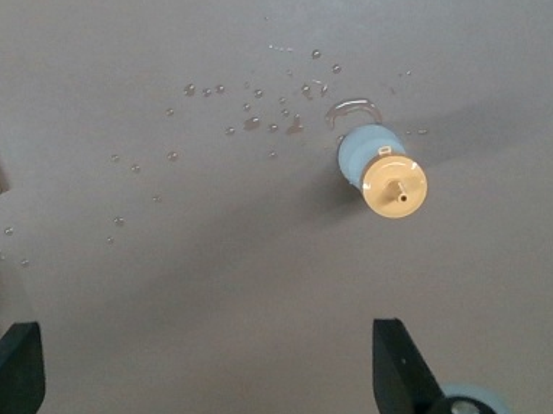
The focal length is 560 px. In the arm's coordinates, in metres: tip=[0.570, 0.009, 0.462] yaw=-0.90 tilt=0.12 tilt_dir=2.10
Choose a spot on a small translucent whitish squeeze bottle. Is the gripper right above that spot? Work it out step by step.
Small translucent whitish squeeze bottle: at (377, 165)
Where the gripper would land: (281, 135)
Gap right in the image ≈ 0.086 m
Gap up in the image ≈ -0.006 m
Image right, in the arm's axes = (cos(yaw), sin(yaw)) = (cos(-0.90), sin(-0.90)) = (0.622, -0.783)
Image up, in the arm's axes = (-sin(yaw), cos(yaw)) = (0.783, 0.622)
Move = gap right * image right + gap up * image up = 0.086 * (0.622, -0.783) + (-0.006) * (0.783, 0.622) = (0.049, -0.071) m
New position = tip + move = (0.570, 0.009) + (0.049, -0.071) = (0.619, -0.062) m
Distance to move = sqrt(0.049^2 + (-0.071)^2) = 0.086 m
Lined up (within 0.02 m)? 0.086 >= 0.02, so no
